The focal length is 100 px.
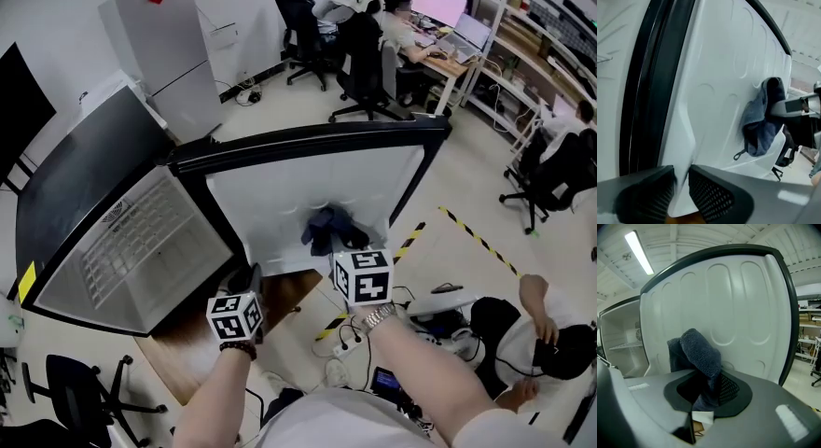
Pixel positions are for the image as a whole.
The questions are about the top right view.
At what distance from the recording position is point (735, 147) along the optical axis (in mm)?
231

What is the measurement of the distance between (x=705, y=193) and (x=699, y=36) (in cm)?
15.4

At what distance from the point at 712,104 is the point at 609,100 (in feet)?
0.49

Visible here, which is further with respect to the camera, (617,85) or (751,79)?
(751,79)

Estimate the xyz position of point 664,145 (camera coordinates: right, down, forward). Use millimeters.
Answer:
(-55, 43, 120)

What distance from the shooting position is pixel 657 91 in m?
0.10

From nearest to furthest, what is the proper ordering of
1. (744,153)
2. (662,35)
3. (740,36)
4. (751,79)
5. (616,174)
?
1. (662,35)
2. (616,174)
3. (740,36)
4. (751,79)
5. (744,153)

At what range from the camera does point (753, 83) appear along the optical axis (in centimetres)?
21.3

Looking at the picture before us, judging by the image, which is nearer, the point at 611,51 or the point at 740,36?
the point at 611,51

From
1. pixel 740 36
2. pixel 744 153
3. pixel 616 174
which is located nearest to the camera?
pixel 616 174

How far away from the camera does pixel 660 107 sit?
108 mm

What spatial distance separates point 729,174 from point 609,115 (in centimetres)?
16.1

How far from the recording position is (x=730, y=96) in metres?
0.18

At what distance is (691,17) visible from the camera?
100 millimetres

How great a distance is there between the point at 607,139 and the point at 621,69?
111mm

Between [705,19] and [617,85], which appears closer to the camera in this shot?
[617,85]

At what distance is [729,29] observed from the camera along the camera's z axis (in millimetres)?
146

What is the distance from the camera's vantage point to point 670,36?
0.09m

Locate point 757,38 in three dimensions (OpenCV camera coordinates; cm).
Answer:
(10.9, -15.0, 19.5)

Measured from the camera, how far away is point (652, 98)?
0.325 feet

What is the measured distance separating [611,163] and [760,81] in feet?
1.06

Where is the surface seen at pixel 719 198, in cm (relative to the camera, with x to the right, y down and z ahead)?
(1.0, 5.8, 6.1)

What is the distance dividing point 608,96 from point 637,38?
9.0 centimetres
